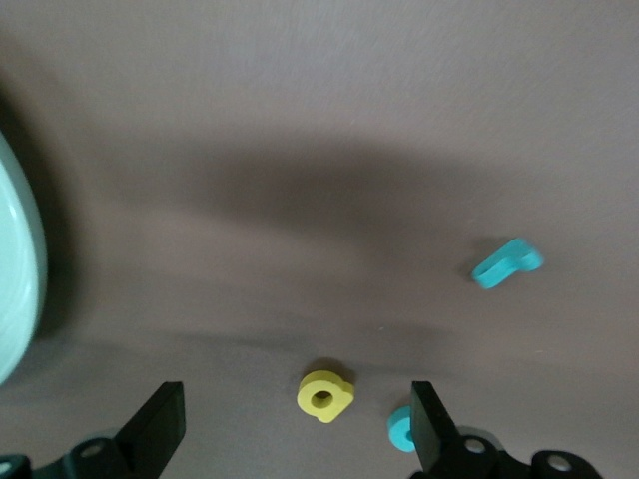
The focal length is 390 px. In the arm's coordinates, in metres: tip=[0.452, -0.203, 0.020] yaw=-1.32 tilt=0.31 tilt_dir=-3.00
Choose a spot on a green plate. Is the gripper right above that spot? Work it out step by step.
Green plate: at (23, 248)
Going straight down, the gripper lands at: (303, 347)
Error right in the image ~ -0.101 m
Error up in the image ~ 0.065 m
Image right, in the arm's axes = (cos(yaw), sin(yaw)) = (cos(-1.32), sin(-1.32)) = (0.248, -0.969)
Image up, in the arm's axes = (-sin(yaw), cos(yaw)) = (0.969, 0.248)
Move = error right * image right + error up * image up = -0.101 * (0.248, -0.969) + 0.065 * (0.969, 0.248) = (0.038, 0.114) m
Goal = tip + move = (0.452, -0.203) + (0.038, 0.114) = (0.490, -0.089) m
Distance to move = sqrt(0.038**2 + 0.114**2) = 0.120 m
Lined up (within 0.02 m)? 0.120 >= 0.02, so no
